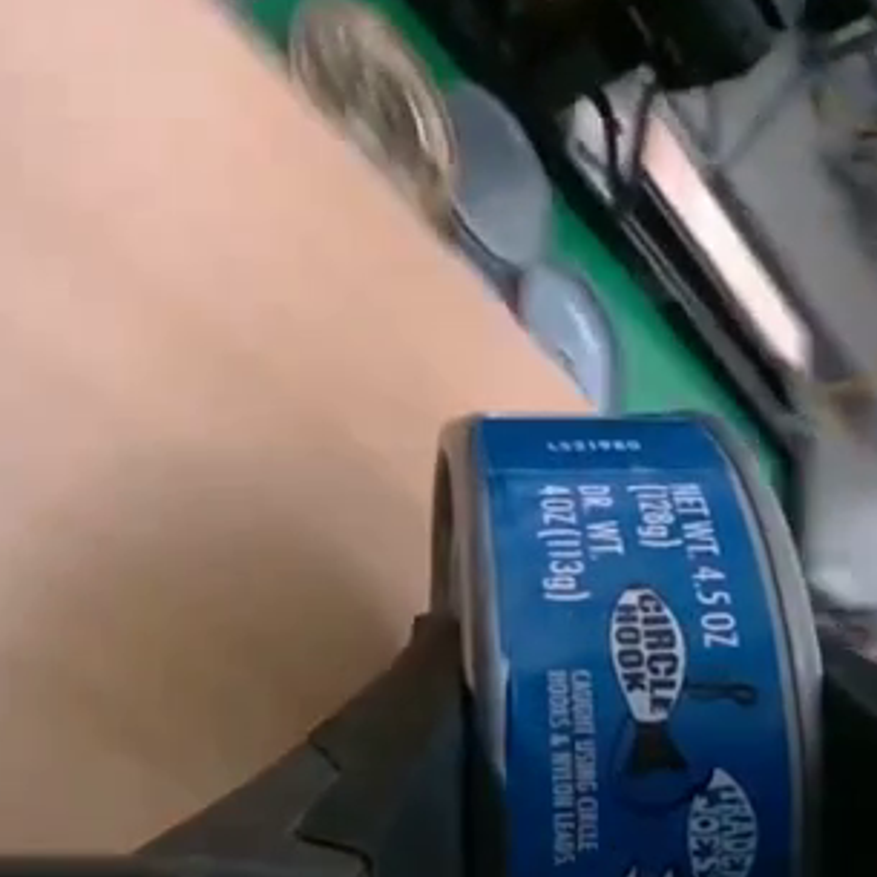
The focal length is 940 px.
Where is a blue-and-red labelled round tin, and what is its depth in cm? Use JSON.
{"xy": [616, 556], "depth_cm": 9.3}
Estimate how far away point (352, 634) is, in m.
0.152
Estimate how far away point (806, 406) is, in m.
0.799
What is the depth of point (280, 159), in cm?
16.2
